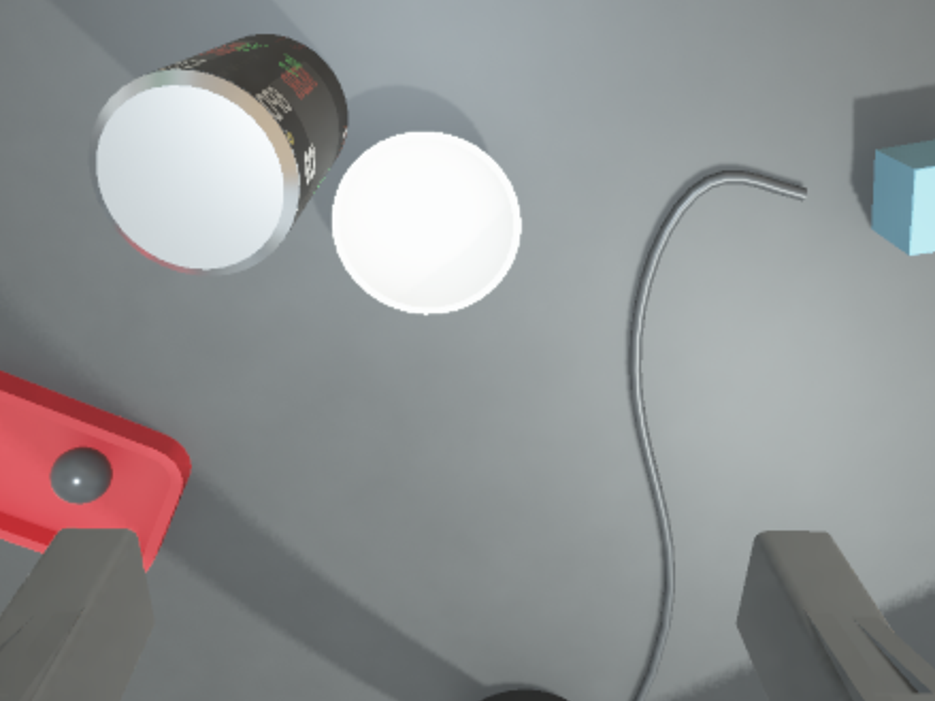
Query: Please tell me the depth of the tray at pixel (13, 452) as seen from the camera. Give it in cm.
Result: 44.2
Query: Going 30 centimetres along the direction the fingers point: short of the can at pixel (218, 152) still?
Result: nope
Query: which one closer to gripper, the ball at pixel (81, 476) or the bowl at pixel (427, 222)?
Result: bowl
Query: Please report the distance between the lens and pixel (171, 397). Give it in cm.
Result: 43.0
